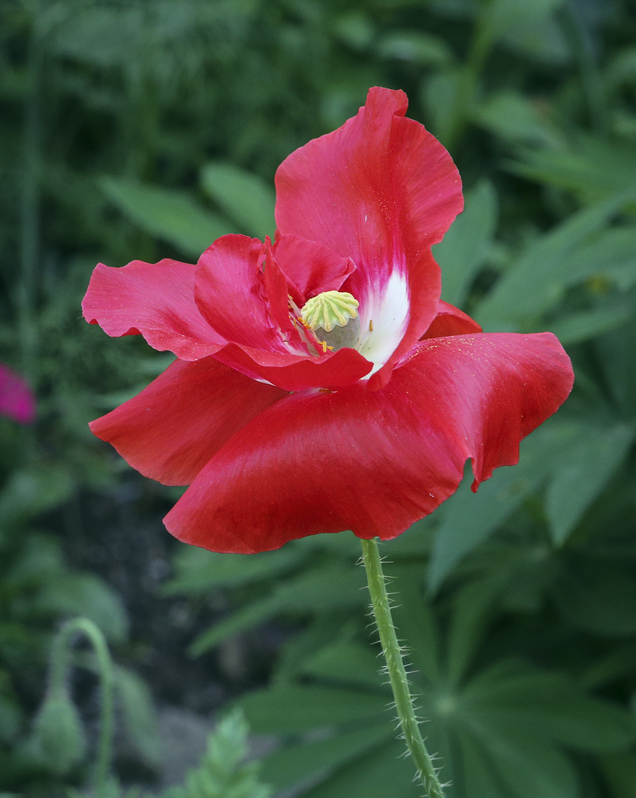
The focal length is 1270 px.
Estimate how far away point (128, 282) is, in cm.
24.6
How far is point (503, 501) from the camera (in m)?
0.357
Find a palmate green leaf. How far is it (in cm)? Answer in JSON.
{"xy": [492, 500], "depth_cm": 35.9}
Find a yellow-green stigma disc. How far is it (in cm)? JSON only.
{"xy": [329, 310], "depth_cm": 24.6}
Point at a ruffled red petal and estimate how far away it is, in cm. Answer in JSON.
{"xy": [376, 444], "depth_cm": 22.2}
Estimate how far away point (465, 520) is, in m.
0.354
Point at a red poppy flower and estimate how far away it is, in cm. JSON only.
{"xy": [323, 355], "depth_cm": 25.1}
